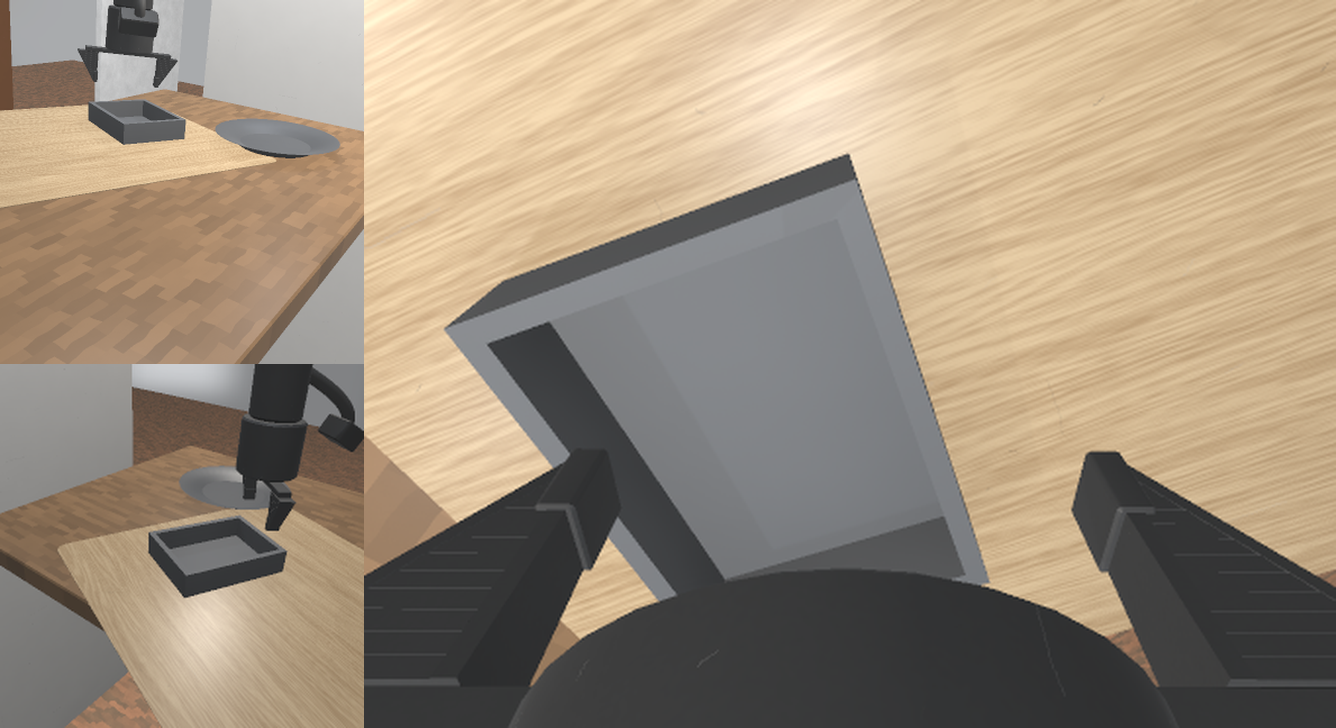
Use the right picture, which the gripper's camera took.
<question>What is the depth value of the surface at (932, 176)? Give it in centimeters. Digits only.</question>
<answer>16.0</answer>
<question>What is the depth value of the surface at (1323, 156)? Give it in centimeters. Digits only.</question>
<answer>16.3</answer>
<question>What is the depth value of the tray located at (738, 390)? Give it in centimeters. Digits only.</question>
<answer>18.7</answer>
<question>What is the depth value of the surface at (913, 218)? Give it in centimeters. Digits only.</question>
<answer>16.5</answer>
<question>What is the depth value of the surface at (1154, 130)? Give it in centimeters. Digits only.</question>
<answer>15.7</answer>
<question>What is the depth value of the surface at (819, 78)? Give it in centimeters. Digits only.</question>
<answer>14.7</answer>
